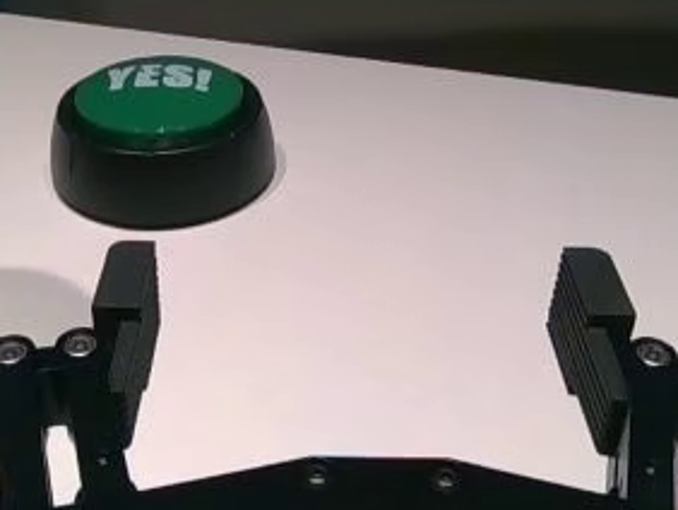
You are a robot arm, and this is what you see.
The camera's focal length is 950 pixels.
The spot at (34, 388) has a depth from the camera of 137 mm.
The camera is separated from the spot at (496, 32) by 967 mm.
In the comparison between the spot at (522, 506) and the spot at (366, 184), the closer to the camera is the spot at (522, 506).
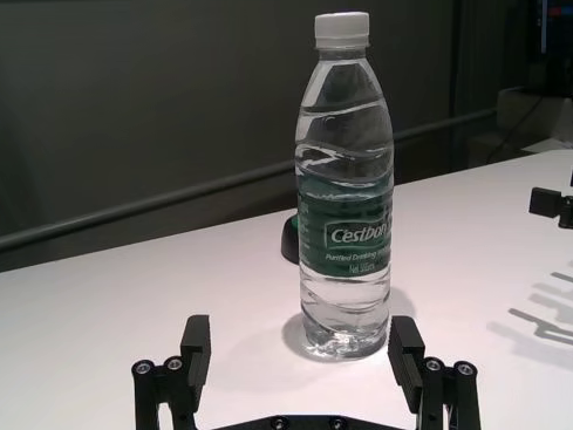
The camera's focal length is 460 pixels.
The spot at (343, 234) has a depth from the camera of 291 mm.
The camera is separated from the spot at (277, 158) by 1139 mm.
In the comparison between the spot at (292, 52) and the spot at (425, 116), the closer to the camera is the spot at (292, 52).
